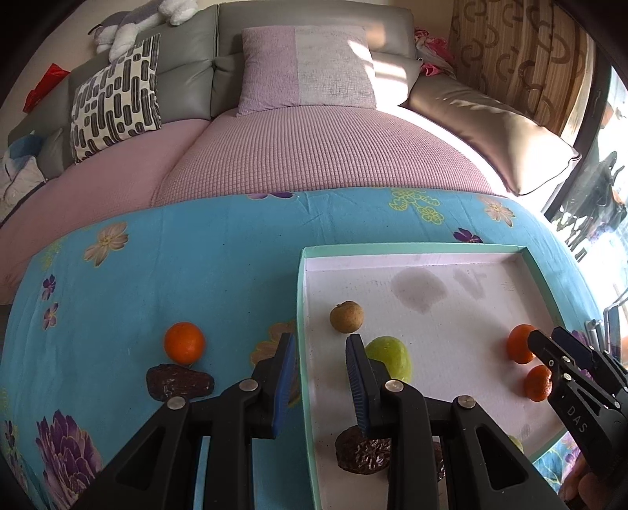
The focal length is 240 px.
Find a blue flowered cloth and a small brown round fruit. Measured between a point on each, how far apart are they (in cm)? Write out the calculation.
Blue flowered cloth: at (157, 250), depth ≈ 23.7 cm
Small brown round fruit: at (347, 316), depth ≈ 17.9 cm
Offset across the image ≈ 21.9 cm
Depth offset = 23.7 - 17.9 = 5.8 cm
Straight-line distance = √(offset across the image² + depth offset²) = √(21.9² + 5.8²) = 22.7 cm
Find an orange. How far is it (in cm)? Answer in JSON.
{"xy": [184, 340], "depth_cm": 16.1}
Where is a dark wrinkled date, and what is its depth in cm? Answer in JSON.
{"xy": [167, 381], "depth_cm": 13.9}
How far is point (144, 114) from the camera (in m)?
0.457
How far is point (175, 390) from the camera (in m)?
0.139
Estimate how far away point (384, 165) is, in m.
0.366
